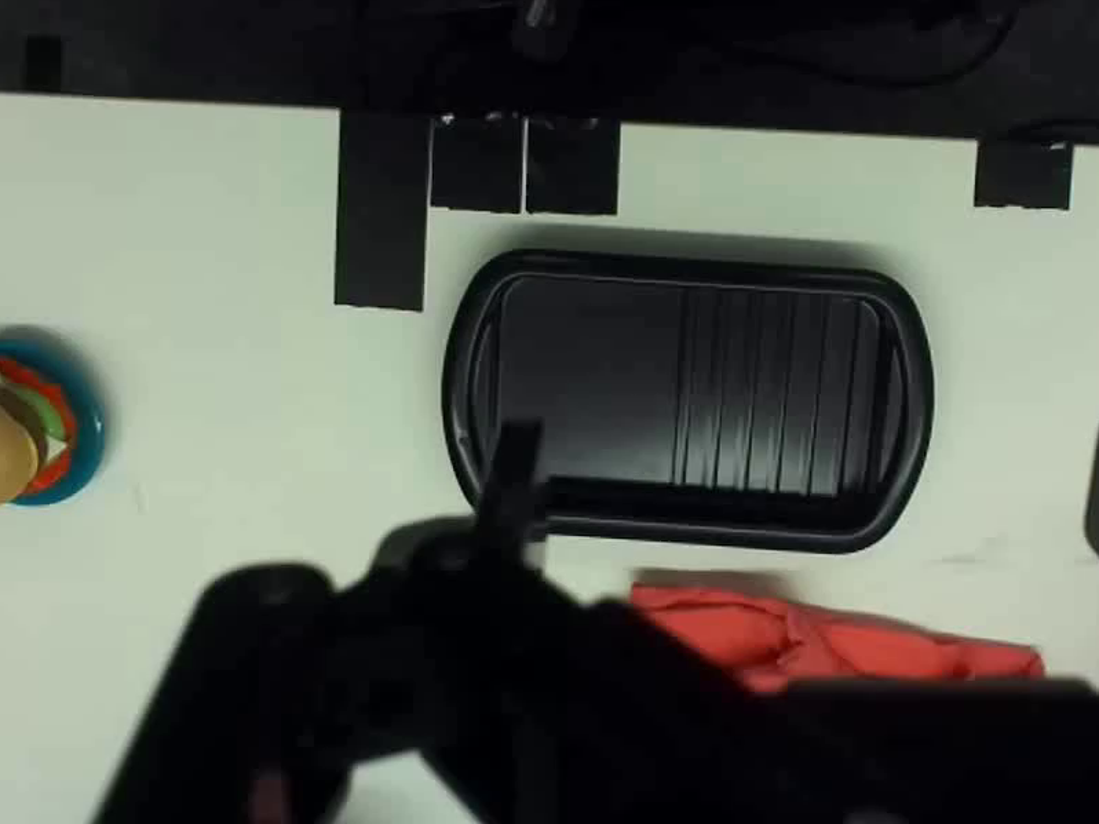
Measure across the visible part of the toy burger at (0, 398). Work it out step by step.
Physical span: about 9.4 cm
Opposite edges: (0, 339), (0, 505)
Span in the image = 505 - 339 = 166 px
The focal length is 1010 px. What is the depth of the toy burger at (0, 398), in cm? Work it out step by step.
Distance from the camera = focal length * physical span / span in the image = 1010 * 9.4 / 166 = 57.2 cm
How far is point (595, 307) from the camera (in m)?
0.55
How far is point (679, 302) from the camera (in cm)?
54.8
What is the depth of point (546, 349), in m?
0.56
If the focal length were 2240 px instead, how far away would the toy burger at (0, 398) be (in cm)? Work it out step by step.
Distance from the camera = focal length * physical span / span in the image = 2240 * 9.4 / 166 = 126.8 cm
